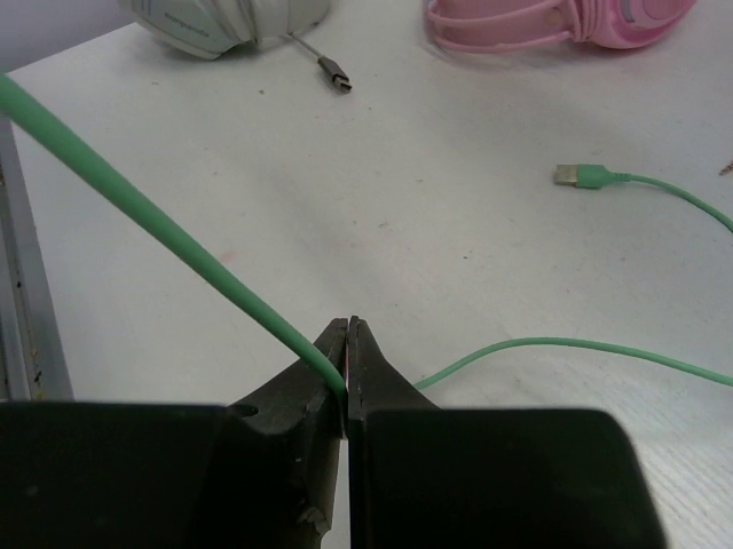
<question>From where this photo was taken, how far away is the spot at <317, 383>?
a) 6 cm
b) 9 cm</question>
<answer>b</answer>
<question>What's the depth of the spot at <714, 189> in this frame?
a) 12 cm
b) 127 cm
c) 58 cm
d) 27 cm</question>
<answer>d</answer>
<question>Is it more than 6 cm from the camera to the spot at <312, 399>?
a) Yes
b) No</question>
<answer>a</answer>
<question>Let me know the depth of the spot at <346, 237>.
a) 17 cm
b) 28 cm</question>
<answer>b</answer>
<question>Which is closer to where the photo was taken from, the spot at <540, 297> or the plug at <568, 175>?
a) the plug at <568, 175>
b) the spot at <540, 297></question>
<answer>b</answer>
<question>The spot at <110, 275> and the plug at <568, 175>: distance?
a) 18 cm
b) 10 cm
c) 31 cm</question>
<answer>c</answer>
